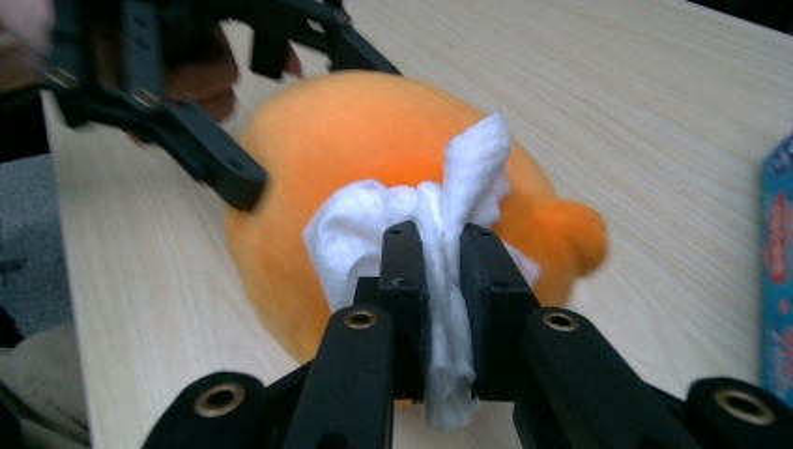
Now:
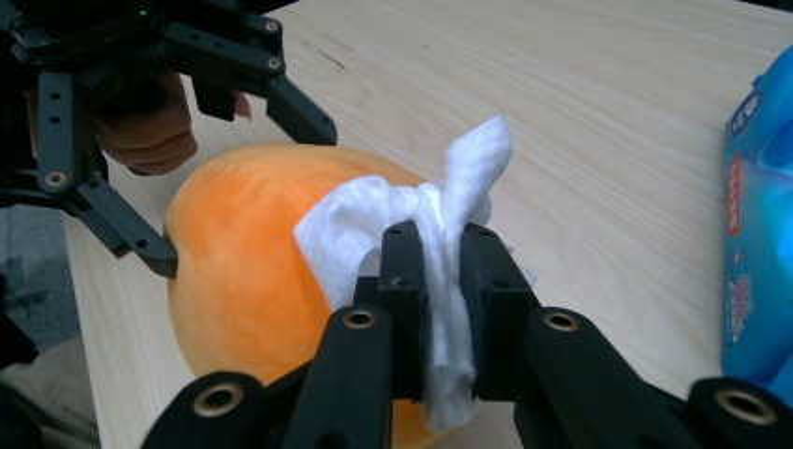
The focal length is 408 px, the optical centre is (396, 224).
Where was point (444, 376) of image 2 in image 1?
moved
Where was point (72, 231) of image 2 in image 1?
[68, 213]
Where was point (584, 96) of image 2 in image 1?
[615, 115]
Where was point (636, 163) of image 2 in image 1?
[669, 192]
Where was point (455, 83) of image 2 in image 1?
[482, 88]
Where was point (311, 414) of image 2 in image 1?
on the gripper
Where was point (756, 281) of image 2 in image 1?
out of view
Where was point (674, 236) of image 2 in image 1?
[708, 274]
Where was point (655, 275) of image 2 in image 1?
[689, 314]
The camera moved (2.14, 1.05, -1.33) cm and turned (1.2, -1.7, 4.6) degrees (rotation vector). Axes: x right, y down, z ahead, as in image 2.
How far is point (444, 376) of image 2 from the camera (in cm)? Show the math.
In image 1: it moved, so can't triangulate
Depth ≈ 7.6 cm
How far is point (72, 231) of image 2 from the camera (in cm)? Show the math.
In image 1: (68, 213)
Lens distortion: small
Without the rotation = (68, 213) rotated by (-1.2, 1.7, -4.6) degrees = (88, 247)
Disparity in x = 88 - 72 = 16 px
Pixels from centre = 88 - 396 = -308 px
Depth = (focal length * move right - pixels from centre * move ahead) / disparity = (408 * 2.14 - (-308) * (-1.33)) / 16 = (873.12 - 409.64) / 16 = 463.48 / 16 = 29.0 cm
